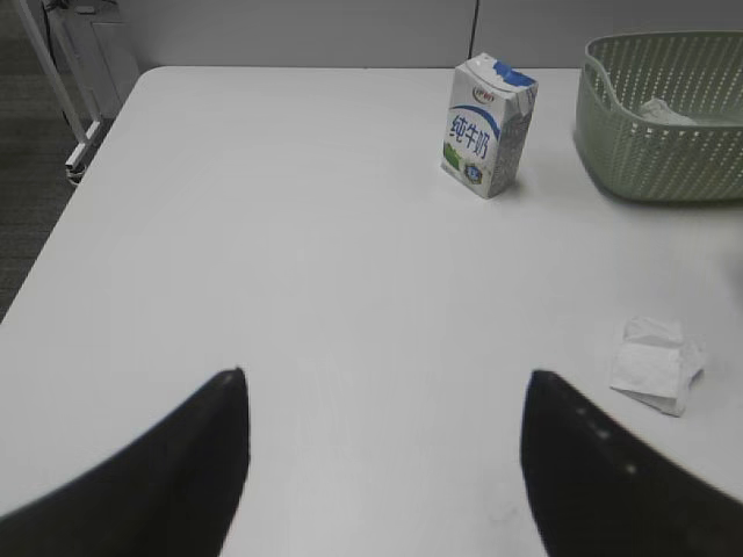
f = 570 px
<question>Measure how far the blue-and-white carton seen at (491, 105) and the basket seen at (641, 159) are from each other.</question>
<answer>Close to 131 mm.</answer>
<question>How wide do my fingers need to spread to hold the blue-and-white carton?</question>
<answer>70 mm, roughly.</answer>
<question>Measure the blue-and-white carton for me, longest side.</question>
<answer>Best guess, 112 mm.</answer>
